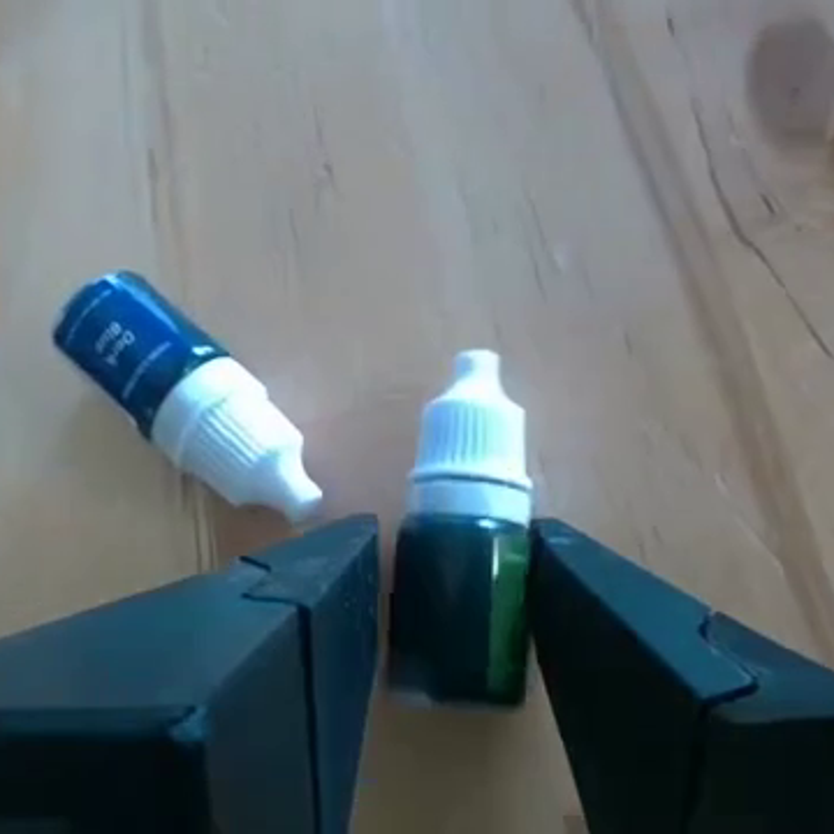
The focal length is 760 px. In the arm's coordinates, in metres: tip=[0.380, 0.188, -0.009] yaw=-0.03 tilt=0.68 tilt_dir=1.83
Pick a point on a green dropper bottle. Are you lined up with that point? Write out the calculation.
Green dropper bottle: pixel (464, 568)
Where the gripper would land, going straight down: (462, 548)
Error right in the picture ≈ 0.001 m
Error up in the picture ≈ -0.004 m
Picture right, in the arm's axes = (cos(yaw), sin(yaw)) = (cos(-0.03), sin(-0.03)) = (1.000, -0.030)
Picture up, in the arm's axes = (-sin(yaw), cos(yaw)) = (0.030, 1.000)
Move = error right * picture right + error up * picture up = 0.001 * (1.000, -0.030) + (-0.004) * (0.030, 1.000) = (0.001, -0.004) m
Target = tip + move = (0.380, 0.188) + (0.001, -0.004) = (0.381, 0.184) m
Distance to move = sqrt(0.001^2 + (-0.004)^2) = 0.004 m
Lined up (within 0.02 m)? 0.004 < 0.02, so yes
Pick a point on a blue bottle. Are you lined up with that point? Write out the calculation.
Blue bottle: pixel (151, 367)
Where the gripper would land, going straight down: (462, 548)
Error right in the picture ≈ -0.043 m
Error up in the picture ≈ 0.025 m
Picture right, in the arm's axes = (cos(yaw), sin(yaw)) = (cos(-0.03), sin(-0.03)) = (1.000, -0.030)
Picture up, in the arm's axes = (-sin(yaw), cos(yaw)) = (0.030, 1.000)
Move = error right * picture right + error up * picture up = -0.043 * (1.000, -0.030) + 0.025 * (0.030, 1.000) = (-0.042, 0.026) m
Target = tip + move = (0.380, 0.188) + (-0.042, 0.026) = (0.338, 0.214) m
Distance to move = sqrt((-0.042)^2 + 0.026^2) = 0.049 m
Lined up (within 0.02 m)? 0.049 >= 0.02, so no
